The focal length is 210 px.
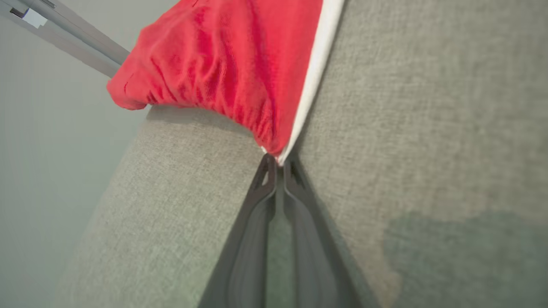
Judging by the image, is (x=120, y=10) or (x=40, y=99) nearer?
(x=40, y=99)

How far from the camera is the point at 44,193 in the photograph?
14.66 inches

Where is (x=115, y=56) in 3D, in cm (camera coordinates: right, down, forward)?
(-32.9, -18.9, 42.5)

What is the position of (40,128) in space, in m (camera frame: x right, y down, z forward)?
(-0.413, -0.033, 0.351)

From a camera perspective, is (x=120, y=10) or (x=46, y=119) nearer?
(x=46, y=119)

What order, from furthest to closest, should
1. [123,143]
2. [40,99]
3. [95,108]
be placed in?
[123,143] → [95,108] → [40,99]

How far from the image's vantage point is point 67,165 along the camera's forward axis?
393 millimetres

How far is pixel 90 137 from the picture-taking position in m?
0.414

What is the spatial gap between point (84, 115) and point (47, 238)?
0.832 feet

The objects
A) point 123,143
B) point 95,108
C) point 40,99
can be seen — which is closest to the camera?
point 40,99

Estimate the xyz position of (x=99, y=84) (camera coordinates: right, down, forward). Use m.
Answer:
(-0.349, -0.127, 0.409)

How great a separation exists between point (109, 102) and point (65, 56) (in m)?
0.103

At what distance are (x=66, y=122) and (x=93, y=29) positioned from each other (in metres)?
0.187

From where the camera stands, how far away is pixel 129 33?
0.439m

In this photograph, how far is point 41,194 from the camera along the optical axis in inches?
14.50

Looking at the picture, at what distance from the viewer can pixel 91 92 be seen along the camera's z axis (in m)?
0.401

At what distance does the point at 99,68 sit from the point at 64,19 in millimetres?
94

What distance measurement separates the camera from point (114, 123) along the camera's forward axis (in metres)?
0.444

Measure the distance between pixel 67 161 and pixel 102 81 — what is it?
0.171m

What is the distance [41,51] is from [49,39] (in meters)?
0.025

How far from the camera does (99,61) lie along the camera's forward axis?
0.403 meters

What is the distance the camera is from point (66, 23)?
354 millimetres

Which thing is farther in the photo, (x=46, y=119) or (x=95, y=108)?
(x=95, y=108)
